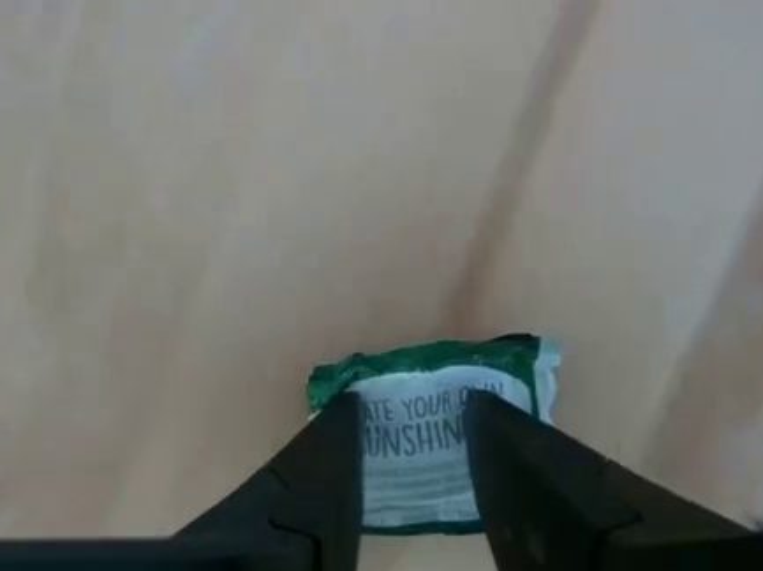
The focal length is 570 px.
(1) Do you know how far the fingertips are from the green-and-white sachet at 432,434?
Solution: It's 0.6 centimeters.
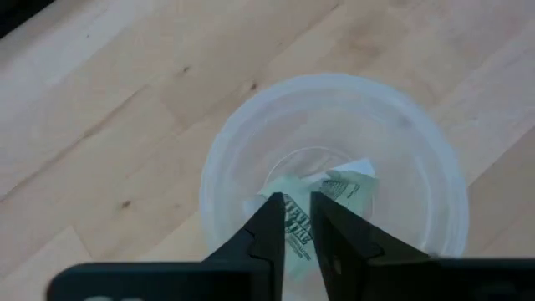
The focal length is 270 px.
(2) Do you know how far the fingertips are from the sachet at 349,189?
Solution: It's 6.1 centimeters.
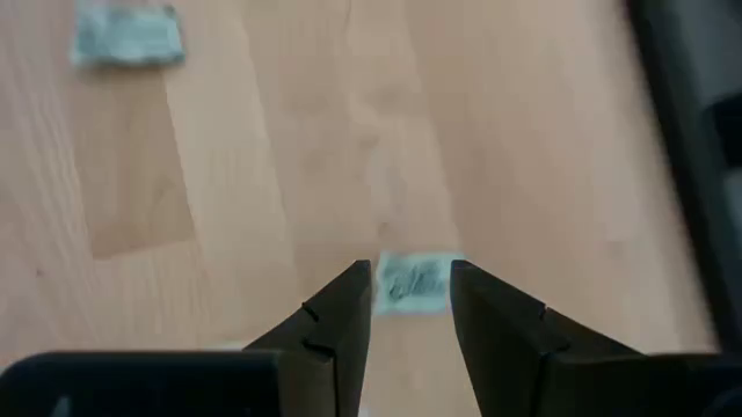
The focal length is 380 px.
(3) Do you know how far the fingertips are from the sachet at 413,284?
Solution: It's 10.0 centimeters.
